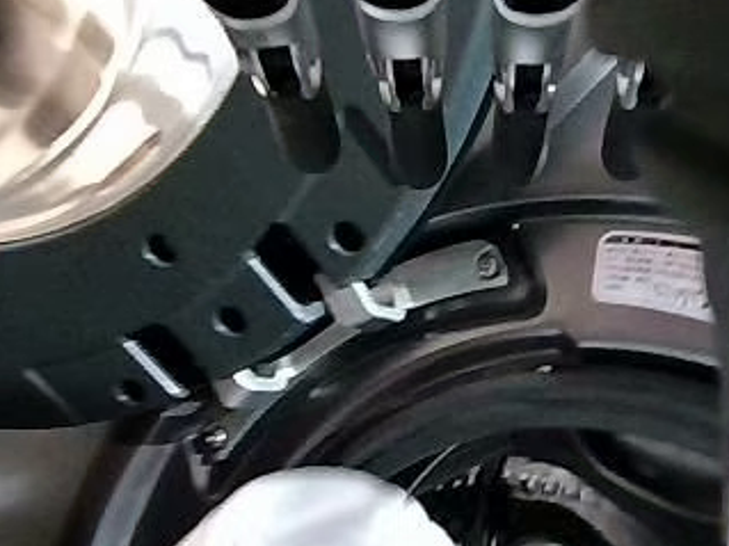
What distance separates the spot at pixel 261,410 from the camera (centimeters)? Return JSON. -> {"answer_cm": 35.5}
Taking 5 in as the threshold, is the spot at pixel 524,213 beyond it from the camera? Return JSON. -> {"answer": true}
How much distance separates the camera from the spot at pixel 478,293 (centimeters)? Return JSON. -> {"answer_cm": 31.1}
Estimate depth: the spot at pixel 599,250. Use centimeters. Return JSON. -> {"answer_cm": 29.0}
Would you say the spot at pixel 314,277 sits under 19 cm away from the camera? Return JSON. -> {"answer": false}
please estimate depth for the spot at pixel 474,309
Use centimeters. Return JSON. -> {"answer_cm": 32.0}
